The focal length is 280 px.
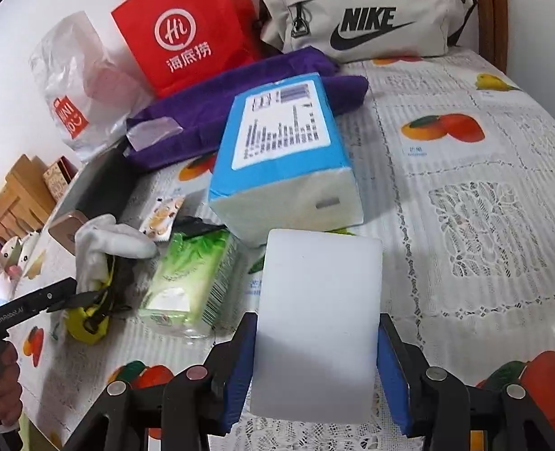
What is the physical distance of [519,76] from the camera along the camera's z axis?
0.350m

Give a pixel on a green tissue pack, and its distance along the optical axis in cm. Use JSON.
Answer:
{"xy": [189, 280], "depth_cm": 16.8}

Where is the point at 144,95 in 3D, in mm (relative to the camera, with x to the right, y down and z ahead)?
(-293, -281, 507)

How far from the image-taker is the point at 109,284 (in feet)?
0.679

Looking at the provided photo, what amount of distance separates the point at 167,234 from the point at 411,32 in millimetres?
449

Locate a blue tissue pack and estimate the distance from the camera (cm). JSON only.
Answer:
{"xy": [284, 158], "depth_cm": 16.3}

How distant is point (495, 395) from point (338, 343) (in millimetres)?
58

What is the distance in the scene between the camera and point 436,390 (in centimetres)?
5.6

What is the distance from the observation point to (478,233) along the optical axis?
0.478ft

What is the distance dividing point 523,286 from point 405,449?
0.379 feet

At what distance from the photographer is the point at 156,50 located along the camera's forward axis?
1.384ft

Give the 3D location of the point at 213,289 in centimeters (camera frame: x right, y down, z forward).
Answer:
(-4.0, 3.8, 16.5)

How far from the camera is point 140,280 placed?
0.226 m

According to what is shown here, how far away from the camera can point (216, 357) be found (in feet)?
0.261

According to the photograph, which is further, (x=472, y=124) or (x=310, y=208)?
(x=472, y=124)

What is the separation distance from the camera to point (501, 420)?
0.129 feet

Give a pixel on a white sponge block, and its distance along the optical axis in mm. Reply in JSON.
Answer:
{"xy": [318, 326], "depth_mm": 96}

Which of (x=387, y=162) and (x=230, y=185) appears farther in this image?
(x=387, y=162)

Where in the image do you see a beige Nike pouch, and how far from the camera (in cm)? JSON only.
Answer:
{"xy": [370, 13], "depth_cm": 32.5}

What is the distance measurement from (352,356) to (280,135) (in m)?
0.143

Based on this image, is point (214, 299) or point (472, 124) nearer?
point (214, 299)
